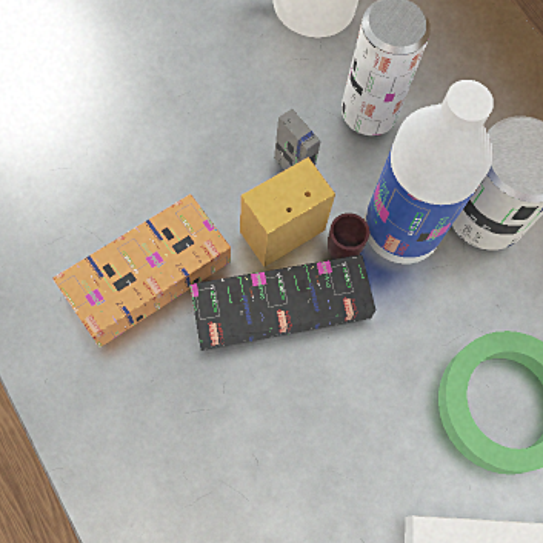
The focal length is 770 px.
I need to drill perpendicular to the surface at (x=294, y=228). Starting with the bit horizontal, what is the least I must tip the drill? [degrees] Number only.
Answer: 0
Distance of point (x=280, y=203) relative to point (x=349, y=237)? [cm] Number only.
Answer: 9.7
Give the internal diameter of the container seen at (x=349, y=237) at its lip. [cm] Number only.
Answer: 2.8
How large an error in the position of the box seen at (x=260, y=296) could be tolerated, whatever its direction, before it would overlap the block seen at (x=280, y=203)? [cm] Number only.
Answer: 1.2
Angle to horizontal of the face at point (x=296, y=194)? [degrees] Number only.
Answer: 1
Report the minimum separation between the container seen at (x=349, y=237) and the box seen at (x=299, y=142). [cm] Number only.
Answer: 4.9
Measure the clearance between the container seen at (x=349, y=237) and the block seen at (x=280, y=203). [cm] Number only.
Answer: 0.6
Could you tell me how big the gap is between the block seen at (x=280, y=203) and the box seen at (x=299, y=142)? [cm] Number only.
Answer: 0.8
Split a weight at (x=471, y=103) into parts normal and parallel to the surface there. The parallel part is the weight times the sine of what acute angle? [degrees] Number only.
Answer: 0
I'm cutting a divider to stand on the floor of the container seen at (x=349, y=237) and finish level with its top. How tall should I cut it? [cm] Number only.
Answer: 3.3
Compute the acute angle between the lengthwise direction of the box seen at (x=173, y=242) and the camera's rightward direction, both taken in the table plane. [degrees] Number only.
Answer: 36
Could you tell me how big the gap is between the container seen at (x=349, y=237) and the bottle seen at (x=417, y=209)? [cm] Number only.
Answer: 0.5
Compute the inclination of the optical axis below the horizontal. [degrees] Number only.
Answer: 71
